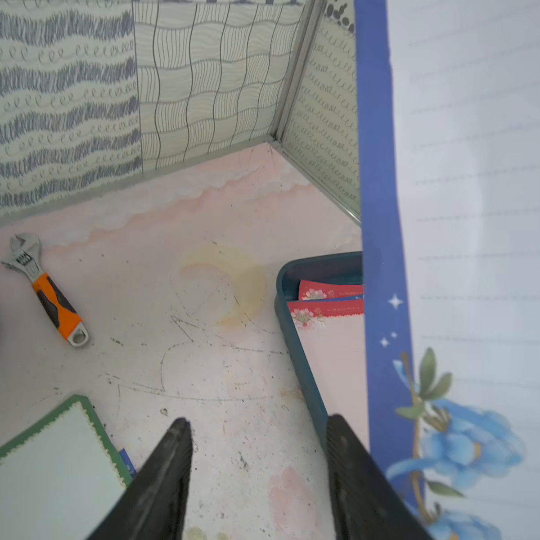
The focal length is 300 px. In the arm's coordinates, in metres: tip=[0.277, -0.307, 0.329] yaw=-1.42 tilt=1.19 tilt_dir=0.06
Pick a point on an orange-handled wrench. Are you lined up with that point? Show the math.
Orange-handled wrench: pixel (46, 285)
Where the gripper would land if it went straight down: (195, 509)
Offset right in the image: about -0.233 m
Offset up in the image: about 0.226 m
Image right, in the arm's axes = (cos(yaw), sin(yaw)) = (cos(-1.42), sin(-1.42)) = (0.150, -0.989)
Image up, in the arm's axes = (-sin(yaw), cos(yaw)) = (0.989, 0.150)
Move = offset right * image right + offset up * image up = -0.233 * (0.150, -0.989) + 0.226 * (0.989, 0.150) = (0.189, 0.264) m
Goal = tip + move = (0.277, -0.307) + (0.189, 0.264) = (0.466, -0.043) m
Length of the move = sqrt(0.189^2 + 0.264^2) = 0.325 m
Lined up (within 0.02 m)? 0.325 >= 0.02, so no
